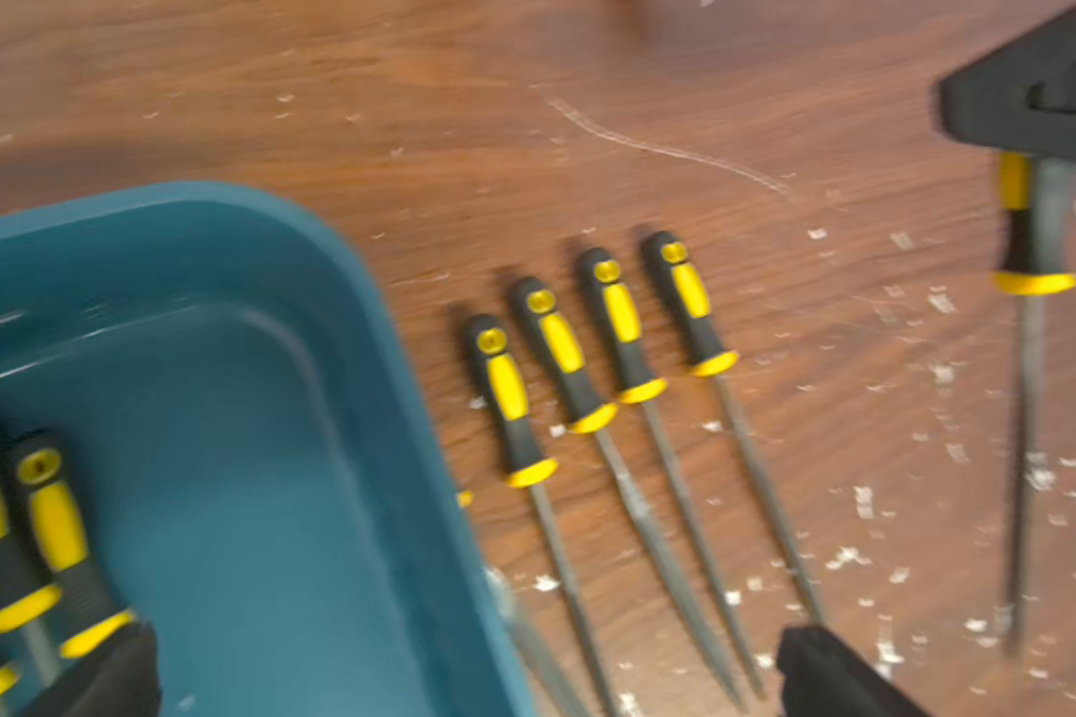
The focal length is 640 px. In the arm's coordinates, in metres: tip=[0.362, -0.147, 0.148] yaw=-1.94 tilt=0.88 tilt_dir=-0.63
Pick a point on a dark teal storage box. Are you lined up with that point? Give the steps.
Dark teal storage box: pixel (172, 321)
Spot straight below the gripper: (342, 587)
Offset right in the image ≈ -0.064 m
Offset up in the image ≈ 0.080 m
Image right, in the arm's axes = (cos(yaw), sin(yaw)) = (cos(-1.94), sin(-1.94)) = (-0.361, -0.933)
Image up, in the arm's axes = (-sin(yaw), cos(yaw)) = (0.933, -0.361)
Move = offset right · image right + offset up · image up = -0.064 · (-0.361, -0.933) + 0.080 · (0.933, -0.361) = (0.098, 0.031) m
Goal = tip + move = (0.362, -0.147) + (0.098, 0.031) = (0.460, -0.116) m
Distance to move = √(0.098² + 0.031²) = 0.103 m
Lined up (within 0.02 m)? 0.103 ≥ 0.02, so no
